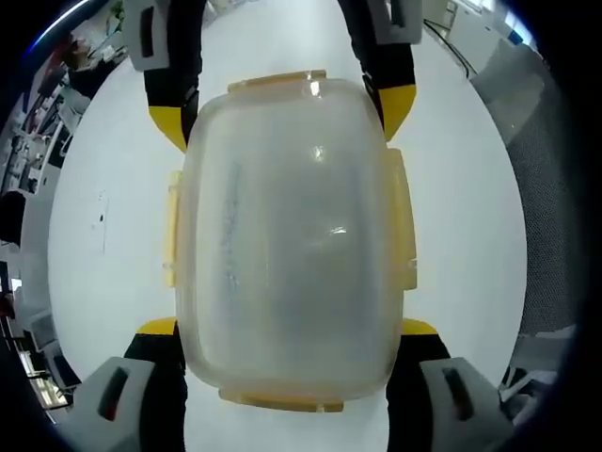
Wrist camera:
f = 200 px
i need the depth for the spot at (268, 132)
90 millimetres.
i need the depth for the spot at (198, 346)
72 millimetres.
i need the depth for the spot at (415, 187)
145 millimetres.
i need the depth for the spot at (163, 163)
188 millimetres.
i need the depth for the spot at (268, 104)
93 millimetres.
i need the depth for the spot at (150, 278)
168 millimetres.
